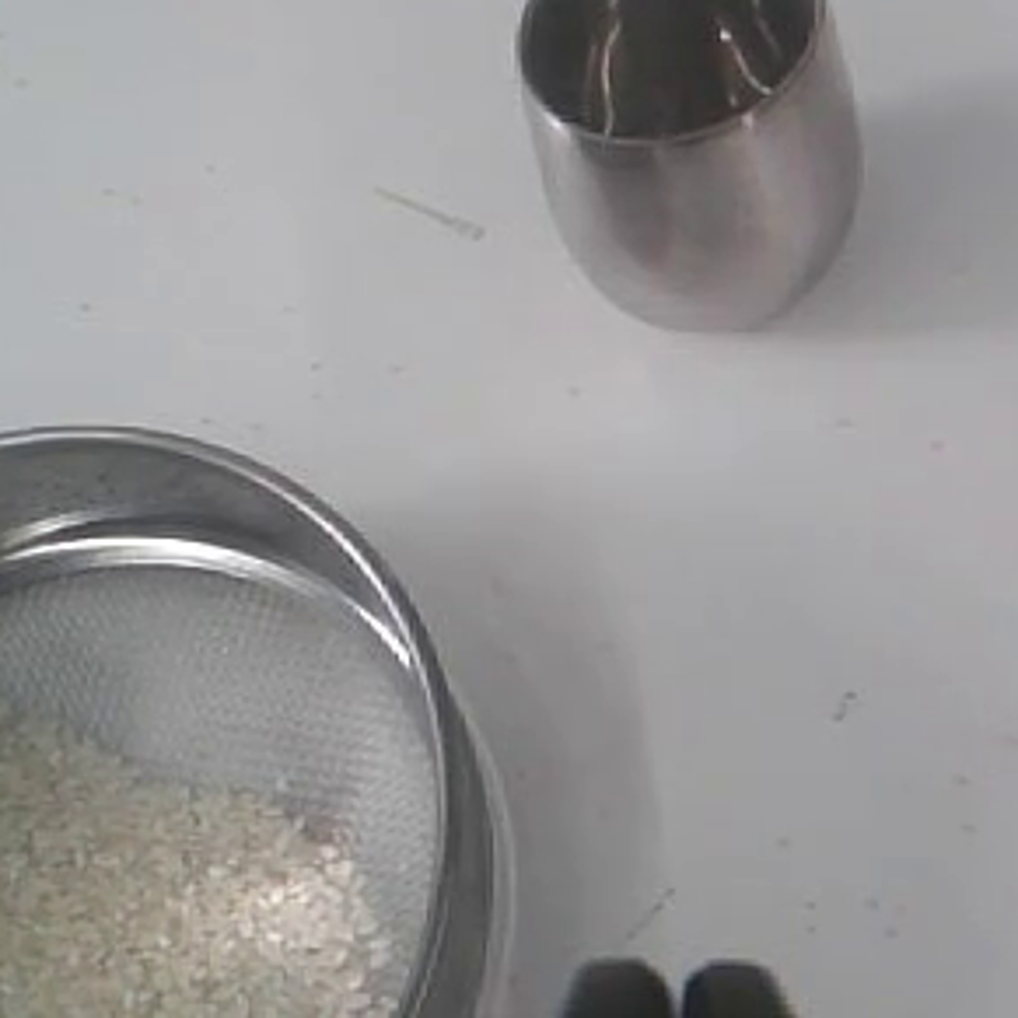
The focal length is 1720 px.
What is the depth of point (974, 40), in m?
0.46
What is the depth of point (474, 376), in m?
0.44
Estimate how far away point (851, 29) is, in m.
0.47
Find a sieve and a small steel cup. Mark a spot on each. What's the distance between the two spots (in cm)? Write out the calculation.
Sieve: at (138, 589), depth ≈ 42.5 cm
Small steel cup: at (683, 54), depth ≈ 40.7 cm
Gap across the image ≈ 18.3 cm
Depth gap = 42.5 - 40.7 = 1.8 cm
Straight-line distance = √(gap across the image² + depth gap²) = √(18.3² + 1.8²) = 18.4 cm
